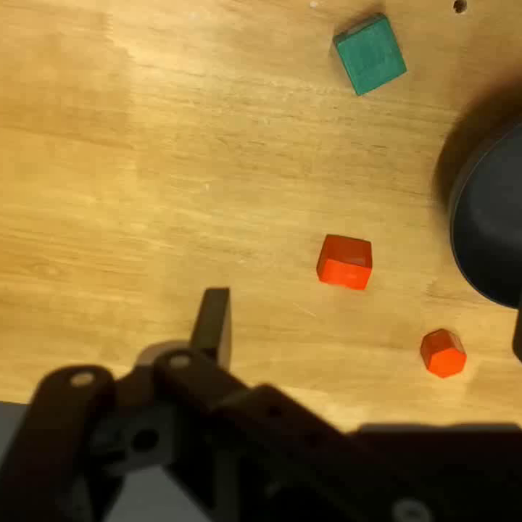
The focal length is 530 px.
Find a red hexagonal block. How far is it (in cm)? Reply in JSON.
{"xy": [442, 354], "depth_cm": 49.9}
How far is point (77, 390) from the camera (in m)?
0.10
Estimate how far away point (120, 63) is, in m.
0.39
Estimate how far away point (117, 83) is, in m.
0.40
